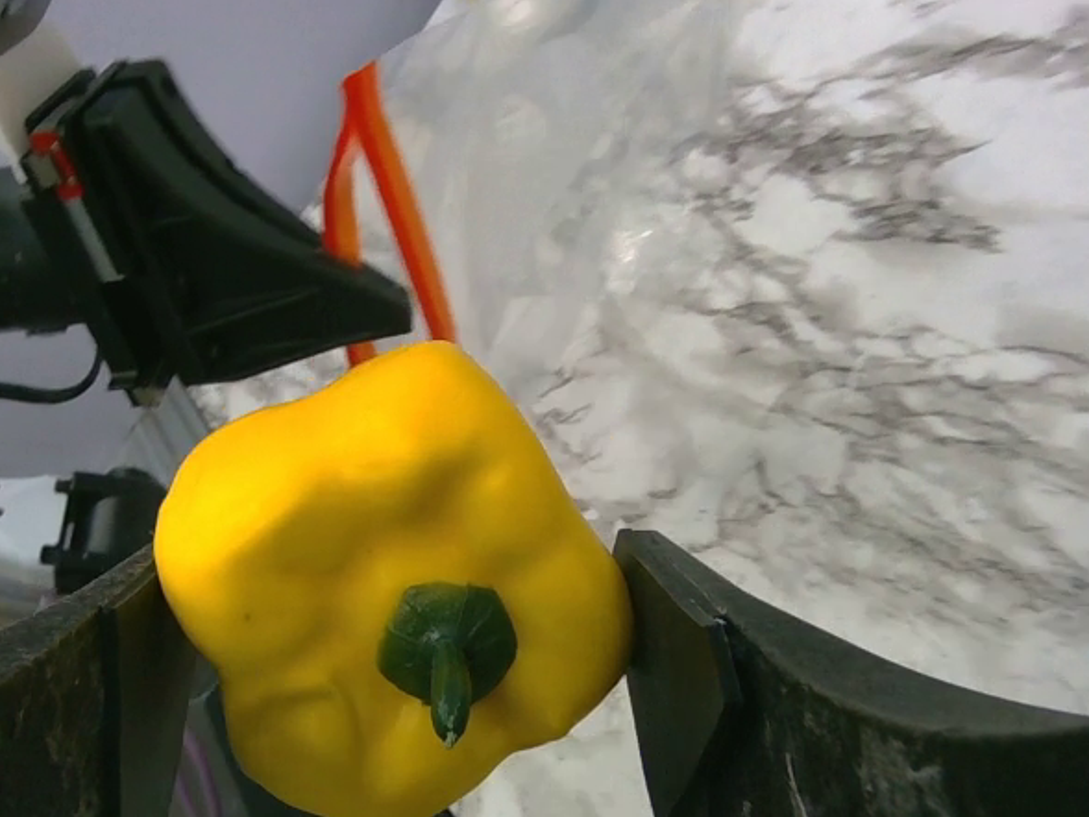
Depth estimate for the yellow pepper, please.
11.4 centimetres
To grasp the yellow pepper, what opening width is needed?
5.7 centimetres
